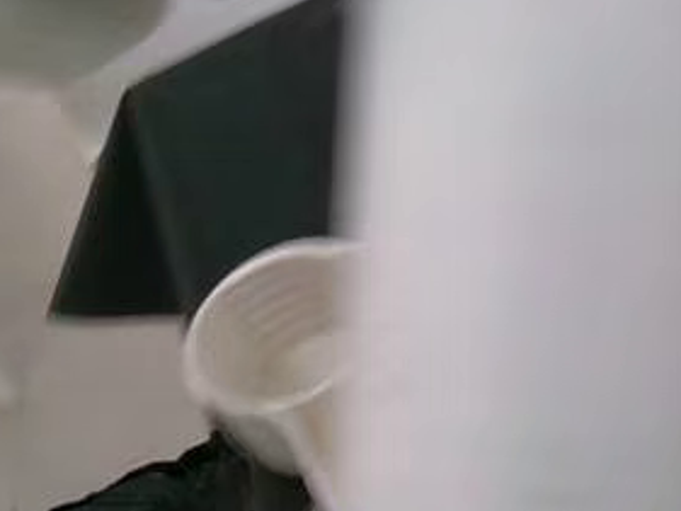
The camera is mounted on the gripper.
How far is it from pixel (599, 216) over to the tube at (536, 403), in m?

Approx. 0.014 meters

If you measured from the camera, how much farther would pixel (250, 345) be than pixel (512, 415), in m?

Approx. 0.246 meters

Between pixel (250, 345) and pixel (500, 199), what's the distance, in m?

Approx. 0.250 meters

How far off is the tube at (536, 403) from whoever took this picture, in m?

Approx. 0.070 meters

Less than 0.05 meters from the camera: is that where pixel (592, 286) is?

No

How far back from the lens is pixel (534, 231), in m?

Approx. 0.070 meters

